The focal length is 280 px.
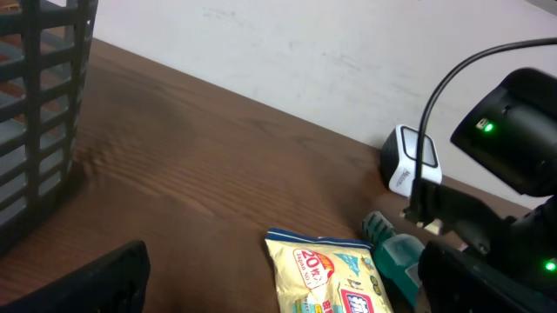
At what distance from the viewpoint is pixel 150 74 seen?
20.66 inches

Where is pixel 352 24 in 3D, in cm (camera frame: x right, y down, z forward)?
(13.5, -24.5, 52.1)

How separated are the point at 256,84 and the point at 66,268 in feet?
1.500

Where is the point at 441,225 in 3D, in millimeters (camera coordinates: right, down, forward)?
(152, 65, 264)

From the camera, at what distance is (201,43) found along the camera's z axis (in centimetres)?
55.7

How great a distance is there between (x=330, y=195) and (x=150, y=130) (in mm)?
275

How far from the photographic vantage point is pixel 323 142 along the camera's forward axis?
1.840 ft

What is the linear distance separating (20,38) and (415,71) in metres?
0.583

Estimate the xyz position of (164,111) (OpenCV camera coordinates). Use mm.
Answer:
(-181, -71, 444)

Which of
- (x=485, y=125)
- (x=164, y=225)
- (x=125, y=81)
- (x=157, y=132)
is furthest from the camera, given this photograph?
(x=125, y=81)

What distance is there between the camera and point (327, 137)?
0.582 m

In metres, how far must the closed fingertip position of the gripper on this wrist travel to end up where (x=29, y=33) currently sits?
0.157

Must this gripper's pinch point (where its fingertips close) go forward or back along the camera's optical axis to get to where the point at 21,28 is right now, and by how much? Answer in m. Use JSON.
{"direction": "forward", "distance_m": 0.035}

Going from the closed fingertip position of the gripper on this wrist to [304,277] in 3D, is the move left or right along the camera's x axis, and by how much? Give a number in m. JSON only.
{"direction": "right", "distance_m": 0.023}

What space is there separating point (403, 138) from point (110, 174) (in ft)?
1.525

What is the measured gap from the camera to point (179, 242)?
0.274m

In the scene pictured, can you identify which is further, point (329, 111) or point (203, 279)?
point (329, 111)

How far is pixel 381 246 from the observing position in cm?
30.8

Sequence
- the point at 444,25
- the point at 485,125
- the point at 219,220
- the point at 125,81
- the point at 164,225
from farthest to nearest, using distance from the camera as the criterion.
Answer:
1. the point at 444,25
2. the point at 125,81
3. the point at 219,220
4. the point at 164,225
5. the point at 485,125

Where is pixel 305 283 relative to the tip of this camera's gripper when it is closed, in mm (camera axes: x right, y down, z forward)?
(23, 81, 159)

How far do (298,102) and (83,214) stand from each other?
44.2 centimetres

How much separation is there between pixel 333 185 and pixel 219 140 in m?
0.193

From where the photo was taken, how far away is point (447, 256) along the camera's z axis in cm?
8.0

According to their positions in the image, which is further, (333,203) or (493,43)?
(493,43)

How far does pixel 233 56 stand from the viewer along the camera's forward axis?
1.858 feet

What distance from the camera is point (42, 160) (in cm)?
19.2

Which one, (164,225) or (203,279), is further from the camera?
(164,225)
